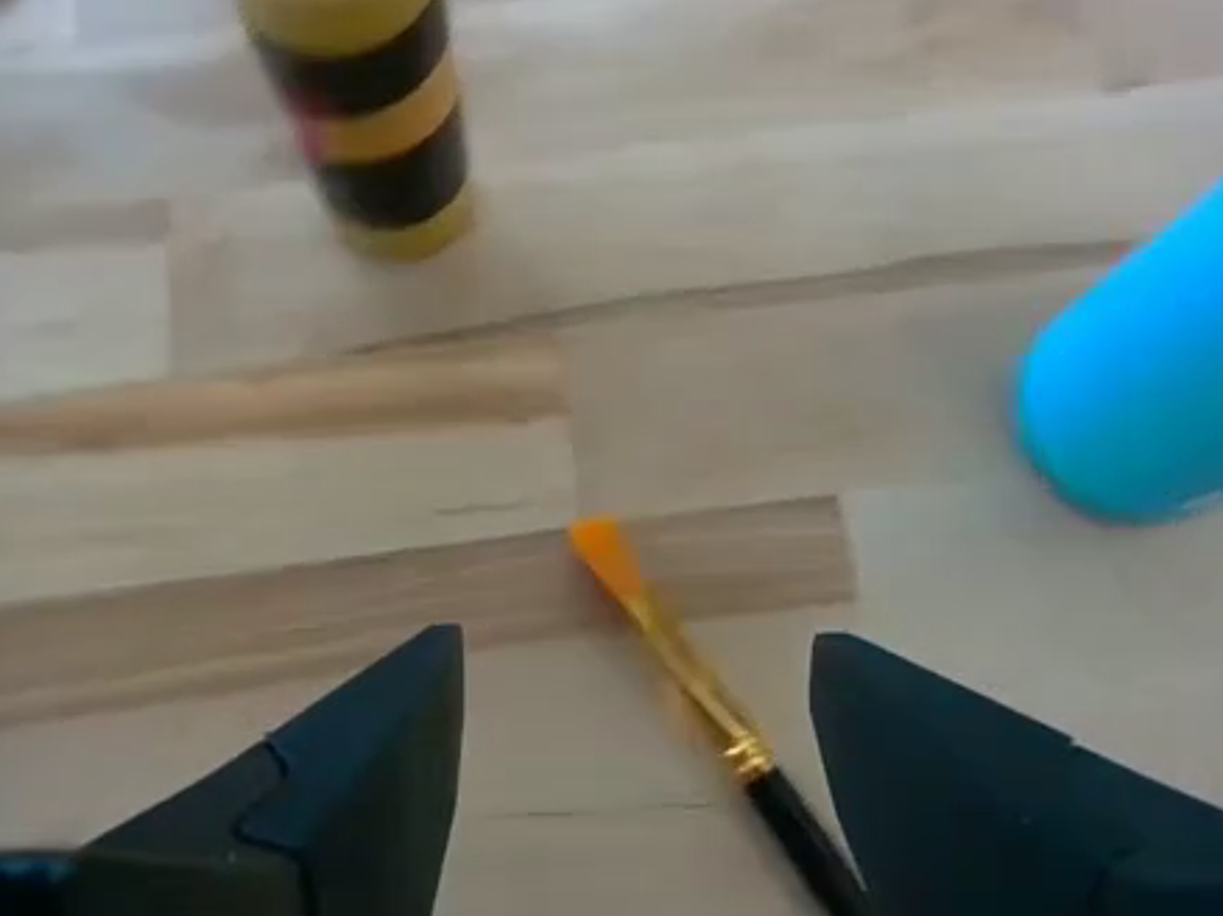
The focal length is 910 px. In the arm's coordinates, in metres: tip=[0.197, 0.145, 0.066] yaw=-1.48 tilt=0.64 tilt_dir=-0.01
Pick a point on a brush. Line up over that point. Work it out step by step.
Brush: pixel (705, 707)
Spot straight below the gripper: (586, 706)
Gap right in the image ≈ 0.023 m
Gap up in the image ≈ 0.000 m
Image right, in the arm's axes = (cos(yaw), sin(yaw)) = (cos(-1.48), sin(-1.48)) = (0.091, -0.996)
Image up, in the arm's axes = (-sin(yaw), cos(yaw)) = (0.996, 0.091)
Move = gap right × image right + gap up × image up = 0.023 × (0.091, -0.996) + 0.000 × (0.996, 0.091) = (0.002, -0.023) m
Goal = tip + move = (0.197, 0.145) + (0.002, -0.023) = (0.199, 0.122) m
Length of the move = √(0.002² + (-0.023)²) = 0.023 m
Lined up to begin with (within 0.02 m)? 0.023 ≥ 0.02, so no
